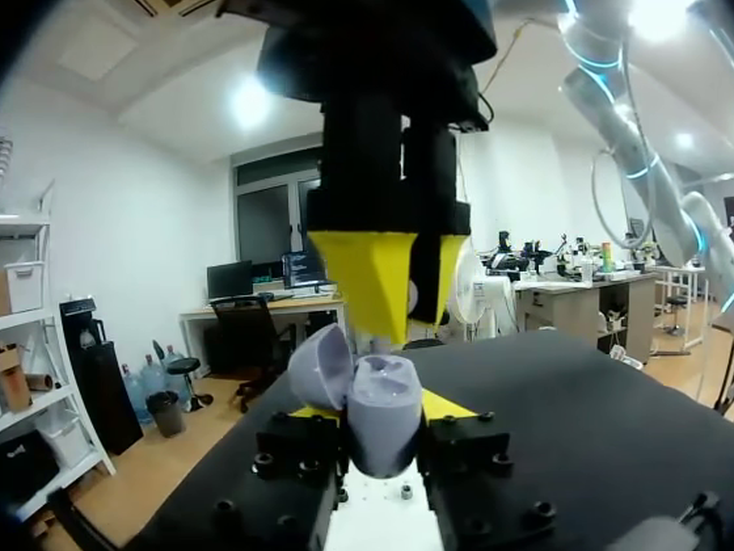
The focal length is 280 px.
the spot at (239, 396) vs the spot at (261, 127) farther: The spot at (261, 127).
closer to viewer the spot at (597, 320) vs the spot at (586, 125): The spot at (597, 320).
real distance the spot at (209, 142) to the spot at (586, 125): 14 ft.
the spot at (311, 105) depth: 7 ft.
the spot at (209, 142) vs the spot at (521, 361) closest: The spot at (521, 361).
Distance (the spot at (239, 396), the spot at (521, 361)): 7 ft.
